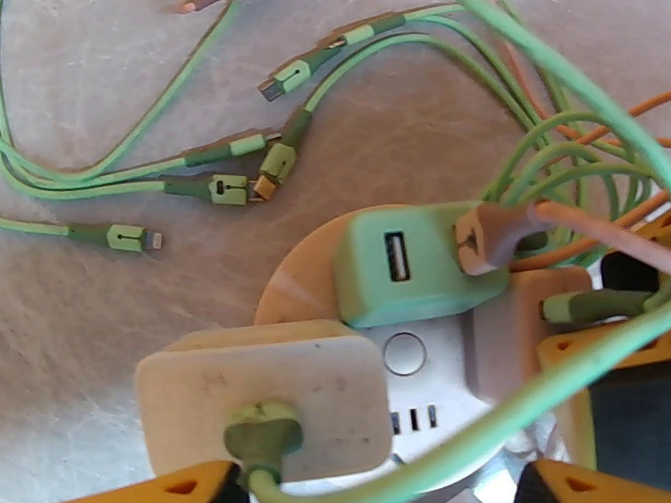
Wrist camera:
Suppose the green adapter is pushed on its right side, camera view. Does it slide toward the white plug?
yes
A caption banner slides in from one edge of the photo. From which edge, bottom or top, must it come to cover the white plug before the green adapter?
bottom
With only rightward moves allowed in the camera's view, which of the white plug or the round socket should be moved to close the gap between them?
the white plug
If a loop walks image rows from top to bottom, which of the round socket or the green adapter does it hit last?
the round socket
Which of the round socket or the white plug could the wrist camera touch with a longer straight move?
the round socket
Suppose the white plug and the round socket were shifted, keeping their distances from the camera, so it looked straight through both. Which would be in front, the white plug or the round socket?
the white plug
